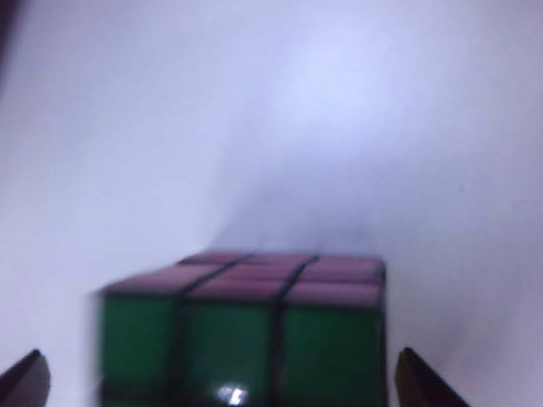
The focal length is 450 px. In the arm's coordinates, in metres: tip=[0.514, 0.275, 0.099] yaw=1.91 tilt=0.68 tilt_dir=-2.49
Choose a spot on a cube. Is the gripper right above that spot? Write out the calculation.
Cube: at (240, 336)
Spot straight below the gripper: (222, 356)
Offset right in the image ≈ 0.008 m
Offset up in the image ≈ 0.008 m
Image right, in the arm's axes = (cos(yaw), sin(yaw)) = (cos(1.91), sin(1.91)) = (-0.333, 0.943)
Image up, in the arm's axes = (-sin(yaw), cos(yaw)) = (-0.943, -0.333)
Move = offset right × image right + offset up × image up = 0.008 × (-0.333, 0.943) + 0.008 × (-0.943, -0.333) = (-0.010, 0.005) m
Goal = tip + move = (0.514, 0.275) + (-0.010, 0.005) = (0.504, 0.280) m
Length of the move = √((-0.010)² + 0.005²) = 0.011 m
Lined up (within 0.02 m)? 0.011 < 0.02, so yes
